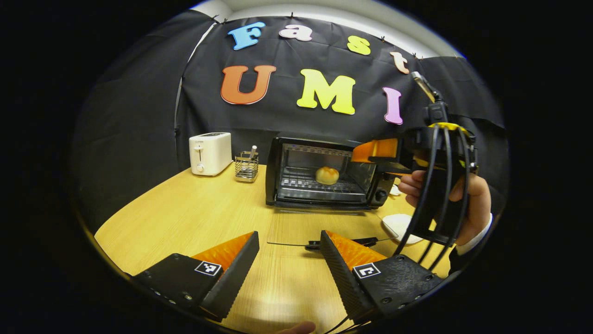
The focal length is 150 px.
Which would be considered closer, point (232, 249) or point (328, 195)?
point (232, 249)

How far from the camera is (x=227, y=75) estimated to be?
59.1 cm

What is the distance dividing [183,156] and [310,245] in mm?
847

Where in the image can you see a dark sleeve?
(456, 262)

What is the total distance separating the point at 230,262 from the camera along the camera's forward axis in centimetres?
7.6

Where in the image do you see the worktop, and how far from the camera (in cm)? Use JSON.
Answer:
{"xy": [194, 218], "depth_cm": 25.3}

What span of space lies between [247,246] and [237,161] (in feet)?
1.384

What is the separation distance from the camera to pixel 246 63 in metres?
0.591

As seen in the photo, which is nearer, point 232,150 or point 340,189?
point 340,189

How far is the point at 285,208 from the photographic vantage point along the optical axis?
0.349 m

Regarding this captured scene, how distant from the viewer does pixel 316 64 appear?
0.634 meters

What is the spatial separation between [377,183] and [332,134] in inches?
19.65

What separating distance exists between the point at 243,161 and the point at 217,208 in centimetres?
22.5

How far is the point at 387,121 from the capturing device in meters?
0.730

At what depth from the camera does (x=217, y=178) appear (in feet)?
1.544

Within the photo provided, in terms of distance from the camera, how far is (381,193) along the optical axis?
1.105 ft

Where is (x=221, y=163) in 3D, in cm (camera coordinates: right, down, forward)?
(-27.2, -3.2, 50.5)

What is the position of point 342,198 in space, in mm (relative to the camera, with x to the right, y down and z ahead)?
(125, 83, 363)

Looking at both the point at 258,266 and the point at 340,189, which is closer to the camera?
the point at 258,266
